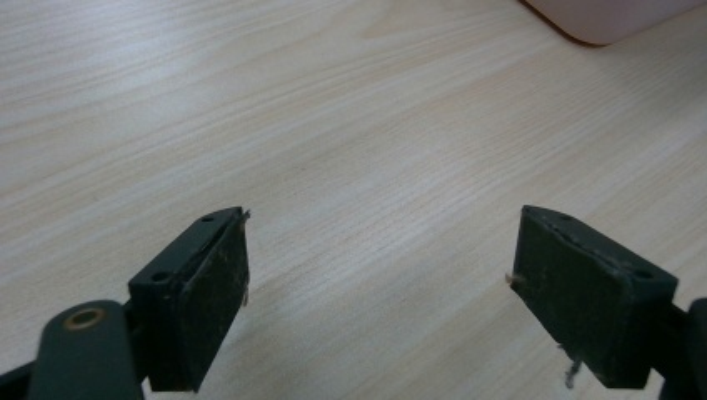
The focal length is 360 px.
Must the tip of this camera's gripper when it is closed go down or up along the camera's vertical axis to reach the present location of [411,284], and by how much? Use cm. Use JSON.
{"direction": "down", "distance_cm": 2.2}

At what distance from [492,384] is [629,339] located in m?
0.06

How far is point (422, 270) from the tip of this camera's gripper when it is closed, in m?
0.03

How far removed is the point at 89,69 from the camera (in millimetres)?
161

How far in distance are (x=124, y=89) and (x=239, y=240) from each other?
0.376 ft

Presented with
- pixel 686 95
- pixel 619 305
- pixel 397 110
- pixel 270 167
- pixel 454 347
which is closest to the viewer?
pixel 619 305

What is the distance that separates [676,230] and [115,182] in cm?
22.5

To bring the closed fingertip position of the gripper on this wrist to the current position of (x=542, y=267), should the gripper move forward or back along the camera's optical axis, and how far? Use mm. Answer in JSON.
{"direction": "back", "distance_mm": 28}

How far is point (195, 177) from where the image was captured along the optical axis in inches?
5.50

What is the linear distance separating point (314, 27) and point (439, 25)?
0.07 meters

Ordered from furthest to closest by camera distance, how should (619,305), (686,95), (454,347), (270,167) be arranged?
1. (686,95)
2. (270,167)
3. (454,347)
4. (619,305)

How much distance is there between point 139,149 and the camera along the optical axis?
143mm

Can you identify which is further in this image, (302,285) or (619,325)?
(302,285)

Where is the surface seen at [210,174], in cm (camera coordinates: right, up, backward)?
(-5.6, 1.0, -14.1)

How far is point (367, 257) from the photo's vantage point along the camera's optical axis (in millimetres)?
131

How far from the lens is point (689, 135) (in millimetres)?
179

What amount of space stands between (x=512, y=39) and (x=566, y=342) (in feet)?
0.59

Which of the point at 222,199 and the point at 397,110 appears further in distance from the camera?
the point at 397,110

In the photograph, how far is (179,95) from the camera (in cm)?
15.8

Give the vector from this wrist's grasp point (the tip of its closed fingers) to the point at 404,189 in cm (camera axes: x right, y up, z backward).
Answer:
(1.1, 1.2, -3.3)

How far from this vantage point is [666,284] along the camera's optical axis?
0.06m

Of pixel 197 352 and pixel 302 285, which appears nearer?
pixel 197 352

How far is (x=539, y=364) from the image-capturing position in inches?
4.66

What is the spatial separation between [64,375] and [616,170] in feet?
0.65

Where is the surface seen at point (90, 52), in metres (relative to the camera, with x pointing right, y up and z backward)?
(-0.122, 0.069, -0.166)

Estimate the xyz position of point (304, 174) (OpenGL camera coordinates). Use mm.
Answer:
(-20, 11, -145)

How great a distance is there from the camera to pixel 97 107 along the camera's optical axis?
0.15 metres
